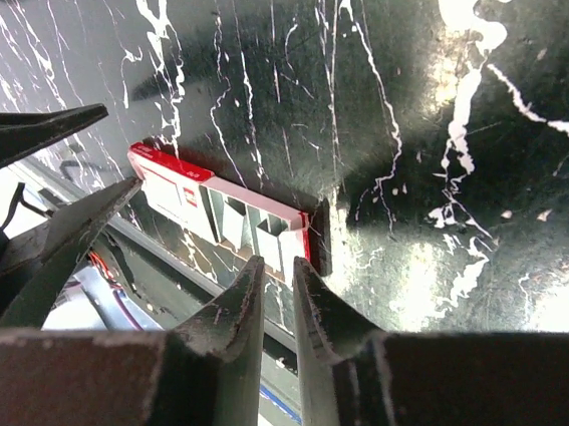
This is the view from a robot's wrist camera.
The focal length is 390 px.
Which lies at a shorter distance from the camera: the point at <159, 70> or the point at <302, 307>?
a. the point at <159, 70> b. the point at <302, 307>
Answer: b. the point at <302, 307>
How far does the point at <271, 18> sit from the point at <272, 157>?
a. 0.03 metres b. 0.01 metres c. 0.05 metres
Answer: c. 0.05 metres
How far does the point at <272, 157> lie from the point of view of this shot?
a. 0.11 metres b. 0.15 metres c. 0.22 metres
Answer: b. 0.15 metres
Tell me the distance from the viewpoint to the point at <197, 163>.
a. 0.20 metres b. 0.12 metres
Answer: a. 0.20 metres
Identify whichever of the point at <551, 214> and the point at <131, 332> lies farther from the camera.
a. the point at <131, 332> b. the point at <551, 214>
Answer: b. the point at <551, 214>
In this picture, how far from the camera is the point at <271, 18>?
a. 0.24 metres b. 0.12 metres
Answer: b. 0.12 metres
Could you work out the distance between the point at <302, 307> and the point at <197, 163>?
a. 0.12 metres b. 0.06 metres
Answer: a. 0.12 metres
